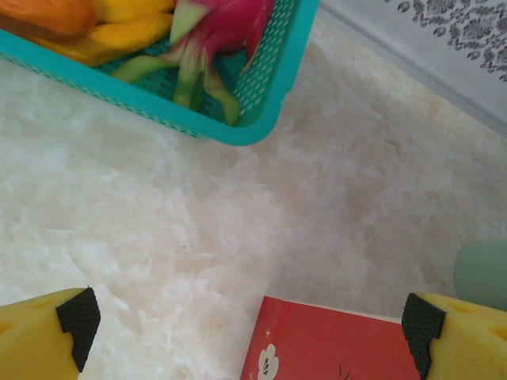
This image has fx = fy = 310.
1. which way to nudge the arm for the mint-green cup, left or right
right
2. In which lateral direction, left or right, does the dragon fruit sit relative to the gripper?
left
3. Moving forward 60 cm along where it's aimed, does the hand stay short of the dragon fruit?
no
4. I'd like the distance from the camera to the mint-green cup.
approximately 36.2 cm
